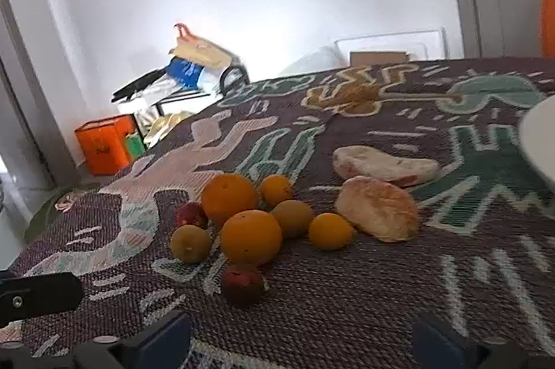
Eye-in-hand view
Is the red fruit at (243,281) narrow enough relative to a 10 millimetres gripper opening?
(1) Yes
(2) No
2

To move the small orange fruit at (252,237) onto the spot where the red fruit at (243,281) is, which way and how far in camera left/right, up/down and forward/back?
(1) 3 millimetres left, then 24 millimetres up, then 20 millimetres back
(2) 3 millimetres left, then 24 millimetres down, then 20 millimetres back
2

